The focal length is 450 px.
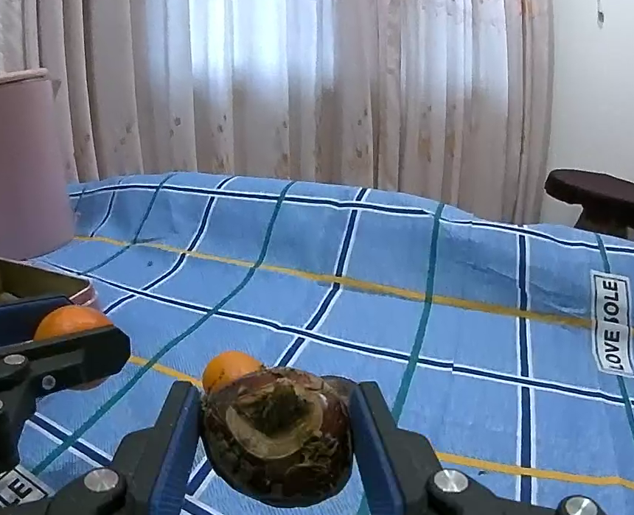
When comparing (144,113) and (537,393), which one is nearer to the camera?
(537,393)

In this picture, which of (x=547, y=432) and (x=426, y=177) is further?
(x=426, y=177)

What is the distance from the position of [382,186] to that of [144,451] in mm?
1582

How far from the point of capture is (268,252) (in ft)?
1.369

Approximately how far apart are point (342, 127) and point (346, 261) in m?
1.138

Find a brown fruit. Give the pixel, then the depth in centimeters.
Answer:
(278, 437), 10.4 centimeters

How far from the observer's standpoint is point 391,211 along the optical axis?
15.79 inches

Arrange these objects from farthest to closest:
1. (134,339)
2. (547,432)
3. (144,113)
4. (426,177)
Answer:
(426,177) > (144,113) > (134,339) > (547,432)

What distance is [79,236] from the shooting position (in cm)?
50.0

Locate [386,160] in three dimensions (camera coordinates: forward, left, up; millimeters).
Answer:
(1573, -250, 342)

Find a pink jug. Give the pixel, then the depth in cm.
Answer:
(1, 164), 39.8 cm

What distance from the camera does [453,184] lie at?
6.143 feet

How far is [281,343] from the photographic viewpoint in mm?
302

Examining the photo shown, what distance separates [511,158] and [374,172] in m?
0.955

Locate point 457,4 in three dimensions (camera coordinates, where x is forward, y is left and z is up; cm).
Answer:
(160.0, -60.1, 104.1)

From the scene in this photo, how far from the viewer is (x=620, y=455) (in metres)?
0.193

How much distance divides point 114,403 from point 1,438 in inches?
6.47

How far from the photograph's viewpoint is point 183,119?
1104mm

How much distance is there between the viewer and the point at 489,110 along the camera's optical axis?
74.39 inches
